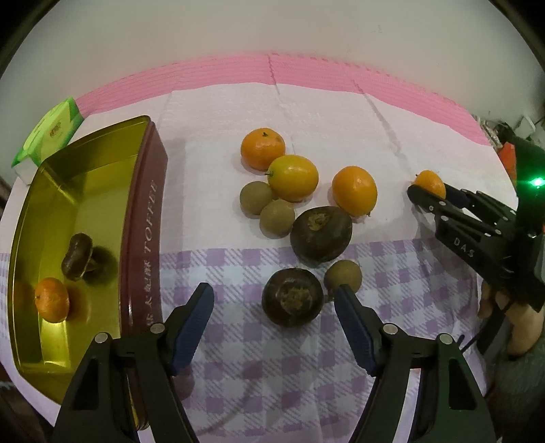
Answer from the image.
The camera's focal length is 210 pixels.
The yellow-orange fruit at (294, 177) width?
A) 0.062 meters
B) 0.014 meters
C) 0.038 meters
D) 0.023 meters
C
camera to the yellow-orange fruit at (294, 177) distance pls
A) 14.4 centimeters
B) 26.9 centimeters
A
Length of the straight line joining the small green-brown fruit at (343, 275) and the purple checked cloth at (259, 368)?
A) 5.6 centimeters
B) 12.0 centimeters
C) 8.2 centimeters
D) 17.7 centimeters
C
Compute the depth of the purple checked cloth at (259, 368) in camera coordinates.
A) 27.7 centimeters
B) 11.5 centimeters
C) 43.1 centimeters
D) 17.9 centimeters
B
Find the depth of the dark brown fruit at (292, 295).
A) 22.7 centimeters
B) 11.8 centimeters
B
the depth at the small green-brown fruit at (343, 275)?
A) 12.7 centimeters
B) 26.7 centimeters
A
